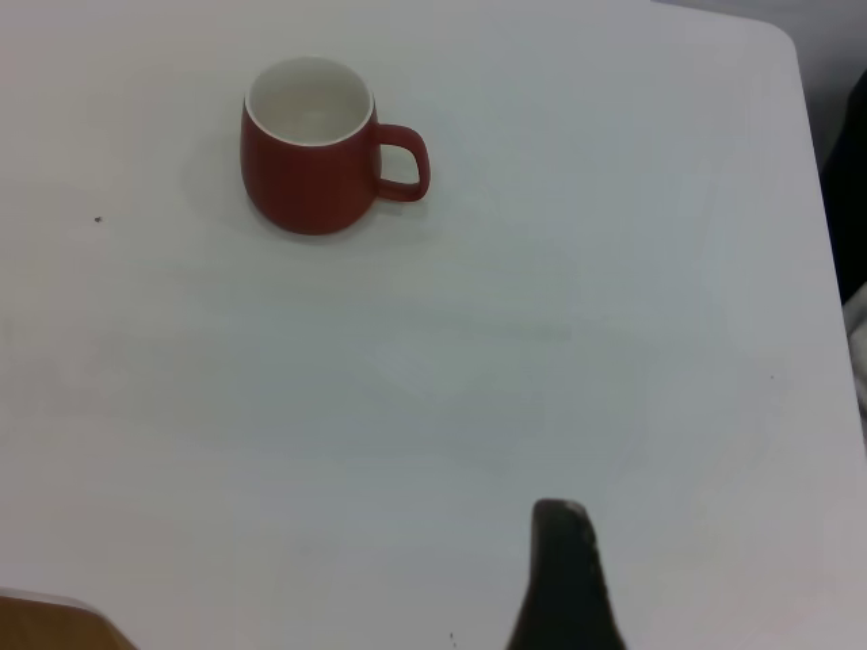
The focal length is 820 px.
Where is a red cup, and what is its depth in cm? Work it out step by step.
Position in the image: (312, 132)
Opposite edges: (294, 59), (356, 220)
Size in pixels = sqrt((356 - 294)**2 + (220 - 59)**2) = 173 px
Actual size ~ 11.2 cm
Distance = focal length * actual size / size in pixels = 820 * 11.2 / 173 = 53.1 cm
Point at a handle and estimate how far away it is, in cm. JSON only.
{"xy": [389, 134], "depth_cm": 54.7}
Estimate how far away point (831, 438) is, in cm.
51.7
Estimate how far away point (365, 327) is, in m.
0.532
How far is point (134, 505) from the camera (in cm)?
46.2
